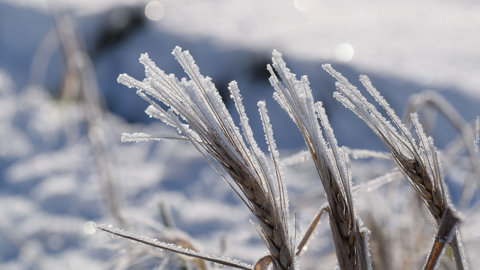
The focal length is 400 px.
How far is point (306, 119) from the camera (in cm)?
14.7
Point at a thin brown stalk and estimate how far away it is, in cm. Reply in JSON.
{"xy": [311, 228], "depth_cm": 18.8}
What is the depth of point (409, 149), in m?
0.16
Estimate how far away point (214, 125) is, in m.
0.15
